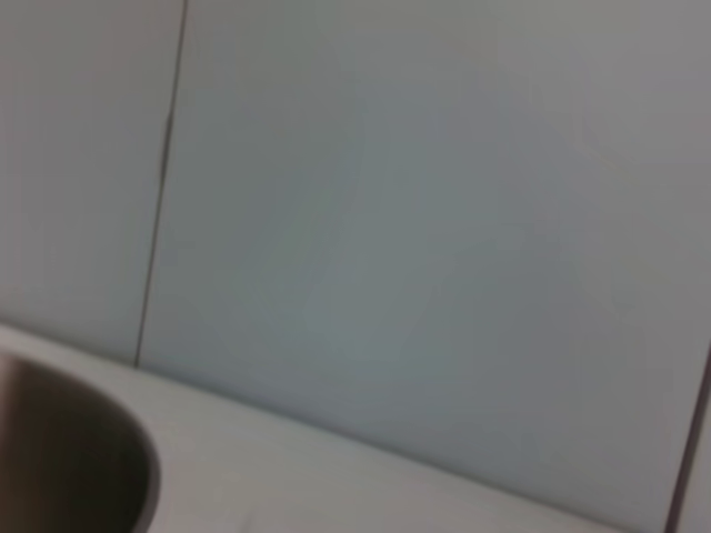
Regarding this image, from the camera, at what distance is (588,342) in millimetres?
468

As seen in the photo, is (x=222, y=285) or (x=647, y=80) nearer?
(x=647, y=80)

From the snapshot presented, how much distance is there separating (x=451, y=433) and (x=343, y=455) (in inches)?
3.22

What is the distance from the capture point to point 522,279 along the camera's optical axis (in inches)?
18.83

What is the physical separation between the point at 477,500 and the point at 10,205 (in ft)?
1.55

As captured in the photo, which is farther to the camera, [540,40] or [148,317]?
[148,317]

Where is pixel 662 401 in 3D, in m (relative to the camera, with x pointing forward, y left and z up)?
(0.458, -0.202, -0.090)

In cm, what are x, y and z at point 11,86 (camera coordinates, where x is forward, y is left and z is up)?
(59.8, 31.0, 16.1)

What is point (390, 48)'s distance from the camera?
487 millimetres

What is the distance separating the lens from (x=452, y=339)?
49.7 centimetres

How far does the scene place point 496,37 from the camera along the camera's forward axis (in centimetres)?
46.7

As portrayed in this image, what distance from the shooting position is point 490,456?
497 mm

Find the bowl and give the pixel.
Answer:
(67, 465)

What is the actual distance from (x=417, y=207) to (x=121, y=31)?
0.937 feet

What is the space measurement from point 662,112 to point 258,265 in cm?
31.0

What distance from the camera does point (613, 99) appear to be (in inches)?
17.74

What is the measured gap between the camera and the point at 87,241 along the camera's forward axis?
0.58 meters
